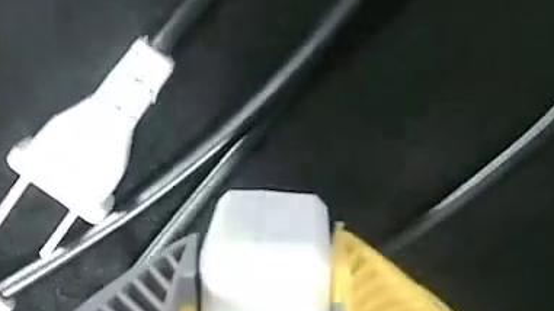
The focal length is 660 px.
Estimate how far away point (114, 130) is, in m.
0.138
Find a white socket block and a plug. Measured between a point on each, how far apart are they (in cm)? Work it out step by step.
White socket block: at (263, 268), depth ≈ 10.9 cm
Plug: at (77, 156), depth ≈ 13.7 cm
Difference across the image ≈ 4.2 cm
Depth difference = 13.7 - 10.9 = 2.8 cm
Straight-line distance = √(difference across the image² + depth difference²) = √(4.2² + 2.8²) = 5.0 cm
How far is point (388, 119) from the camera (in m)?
0.144
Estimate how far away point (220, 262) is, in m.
0.110
